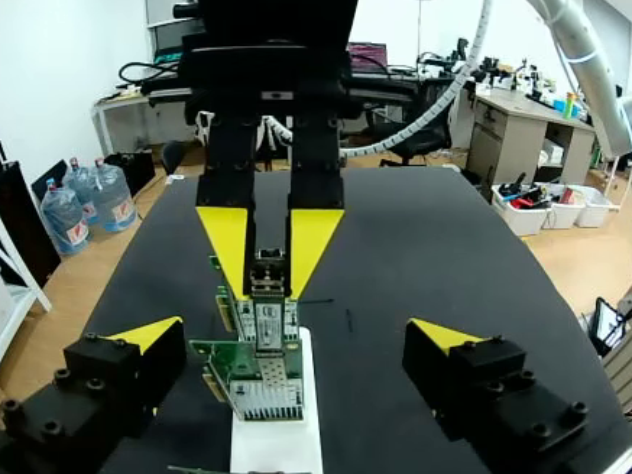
**What is the depth value of the spot at pixel (68, 126), in feet? A rough figure will do. Say it as you would aloud.**
six feet

**What is the distance between the camera and the spot at pixel (104, 224), in feet? A rough figure will do. Say it as you would aloud.**
five feet

**Which is the more faraway one, the module at (268, 275) or the spot at pixel (401, 49)?**
the spot at pixel (401, 49)

**Using depth, how far is the module at (268, 275) from the spot at pixel (104, 224), in feet? A rough figure will do. Say it as you would aloud.**
seven feet

**How far does the camera sit from the spot at pixel (391, 177), in feet? A rough figure will do. Say it as you would aloud.**
two feet

**Quick check: how far is the spot at pixel (524, 174) from the spot at pixel (139, 18), in feet? A rough figure will do. Say it as you would aloud.**
twelve feet

**Work out how far the spot at pixel (391, 177) is from the spot at pixel (68, 126). In feet, please. A rough figure will do. Say it as you would aloud.**
eight feet

**So which is further, the spot at pixel (249, 406) or the spot at pixel (139, 18)?**
the spot at pixel (139, 18)

